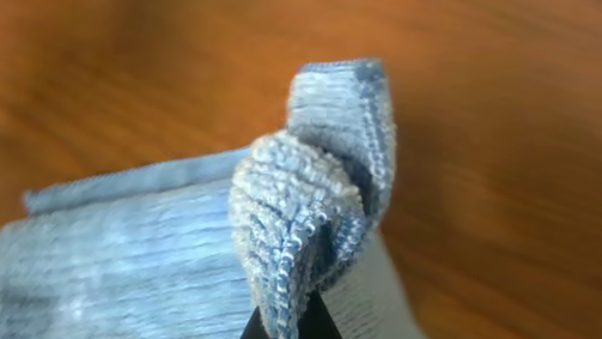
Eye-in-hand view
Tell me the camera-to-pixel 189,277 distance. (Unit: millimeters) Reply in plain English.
Approximately 180mm.

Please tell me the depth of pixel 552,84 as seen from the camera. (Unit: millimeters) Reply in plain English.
Somewhere near 240mm.

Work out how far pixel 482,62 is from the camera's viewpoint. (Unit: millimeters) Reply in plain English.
Estimated at 245mm.

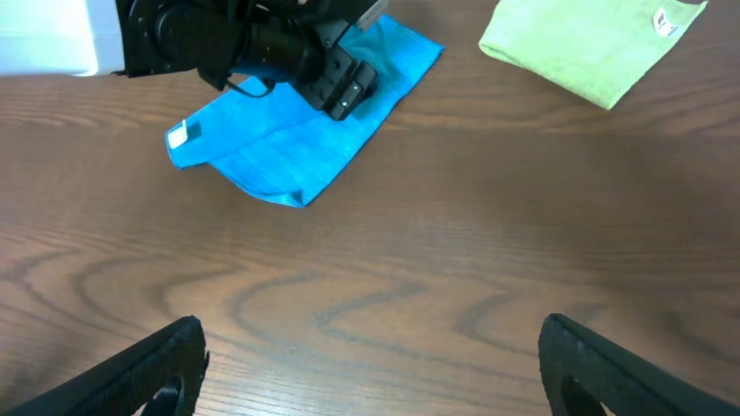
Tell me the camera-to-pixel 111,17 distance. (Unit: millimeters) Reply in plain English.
Approximately 205mm.

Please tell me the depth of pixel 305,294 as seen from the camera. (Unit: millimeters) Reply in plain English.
Somewhere near 385mm.

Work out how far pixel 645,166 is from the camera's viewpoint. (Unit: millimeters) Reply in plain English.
Estimated at 372mm.

